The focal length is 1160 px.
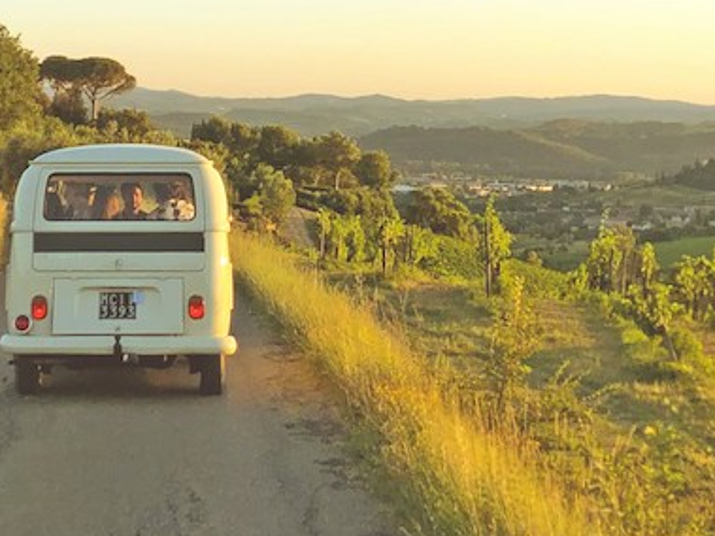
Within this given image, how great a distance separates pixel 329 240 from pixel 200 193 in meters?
30.8

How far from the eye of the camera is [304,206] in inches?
2731

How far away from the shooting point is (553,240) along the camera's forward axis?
59980 millimetres

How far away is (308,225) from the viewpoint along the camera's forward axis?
54.3 meters

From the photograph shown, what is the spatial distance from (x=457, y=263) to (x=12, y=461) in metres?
39.0

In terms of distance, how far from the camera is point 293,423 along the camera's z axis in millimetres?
9849

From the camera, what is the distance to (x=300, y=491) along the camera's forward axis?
7.64 m

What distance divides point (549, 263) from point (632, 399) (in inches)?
1201

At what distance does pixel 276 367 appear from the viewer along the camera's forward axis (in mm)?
13004

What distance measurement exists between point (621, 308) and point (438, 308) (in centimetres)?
523

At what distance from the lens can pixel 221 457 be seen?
28.0ft

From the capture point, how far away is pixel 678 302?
30592 millimetres

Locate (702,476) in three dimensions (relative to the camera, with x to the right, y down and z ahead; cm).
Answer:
(178, 107, 623)

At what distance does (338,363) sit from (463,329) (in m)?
9.43

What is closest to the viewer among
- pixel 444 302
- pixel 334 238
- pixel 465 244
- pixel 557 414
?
pixel 557 414

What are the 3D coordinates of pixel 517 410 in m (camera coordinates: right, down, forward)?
(1.43, 1.27, 10.67)

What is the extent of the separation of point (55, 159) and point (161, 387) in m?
2.50

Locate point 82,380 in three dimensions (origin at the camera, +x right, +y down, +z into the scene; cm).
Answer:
(-285, 116, 1189)

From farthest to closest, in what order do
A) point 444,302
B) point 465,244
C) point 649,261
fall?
point 465,244, point 649,261, point 444,302

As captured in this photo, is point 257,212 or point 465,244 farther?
point 465,244

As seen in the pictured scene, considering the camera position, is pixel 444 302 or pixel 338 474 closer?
pixel 338 474

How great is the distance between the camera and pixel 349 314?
47.5 feet

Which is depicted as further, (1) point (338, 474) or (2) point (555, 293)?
(2) point (555, 293)
